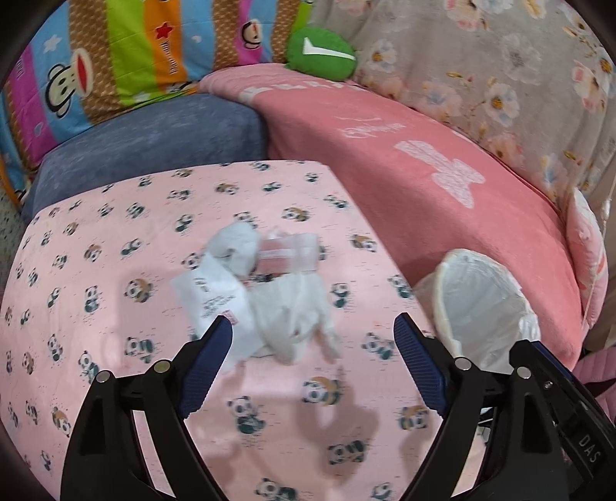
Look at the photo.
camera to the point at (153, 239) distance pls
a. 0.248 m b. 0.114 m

a.

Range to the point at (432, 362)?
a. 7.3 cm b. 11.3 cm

a.

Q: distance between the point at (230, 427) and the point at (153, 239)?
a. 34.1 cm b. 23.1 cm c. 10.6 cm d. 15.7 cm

b.

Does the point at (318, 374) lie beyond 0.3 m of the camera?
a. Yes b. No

b.

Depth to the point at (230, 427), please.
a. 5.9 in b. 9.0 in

a.

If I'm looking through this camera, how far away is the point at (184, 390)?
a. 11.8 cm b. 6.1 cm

b.

